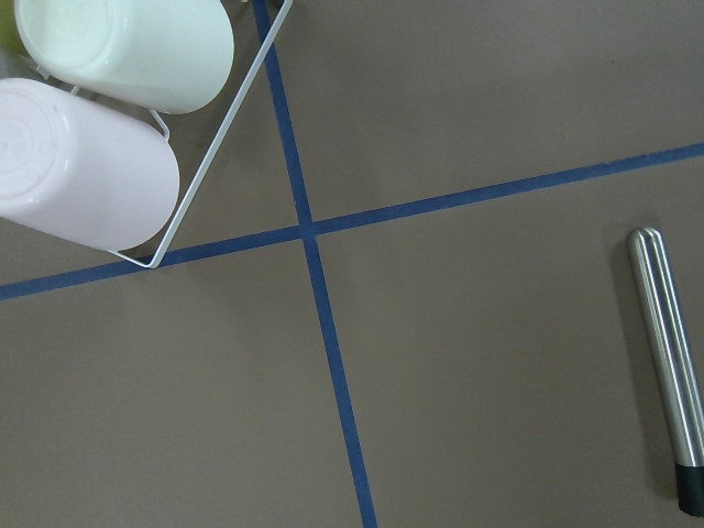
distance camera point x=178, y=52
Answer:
About 243mm
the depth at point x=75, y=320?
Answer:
About 357mm
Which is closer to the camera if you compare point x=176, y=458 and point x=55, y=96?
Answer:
Point x=55, y=96
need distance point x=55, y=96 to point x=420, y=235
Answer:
About 246mm
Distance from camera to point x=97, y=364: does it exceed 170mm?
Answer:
Yes
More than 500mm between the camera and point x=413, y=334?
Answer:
No
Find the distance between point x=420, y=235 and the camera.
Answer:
About 378mm
